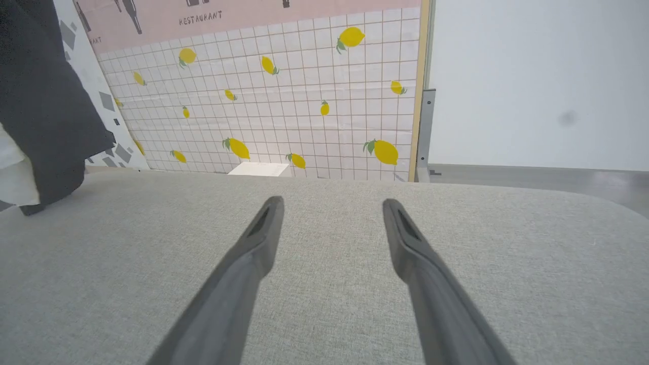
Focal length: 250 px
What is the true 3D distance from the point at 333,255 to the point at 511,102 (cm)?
roughly 85.1 cm

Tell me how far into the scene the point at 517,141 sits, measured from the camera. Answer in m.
roughly 0.831 m

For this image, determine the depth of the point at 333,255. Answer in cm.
roughly 25.1 cm

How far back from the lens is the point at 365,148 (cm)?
roughly 82.3 cm

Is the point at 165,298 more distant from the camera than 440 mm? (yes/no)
no

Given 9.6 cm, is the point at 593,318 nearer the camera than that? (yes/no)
no

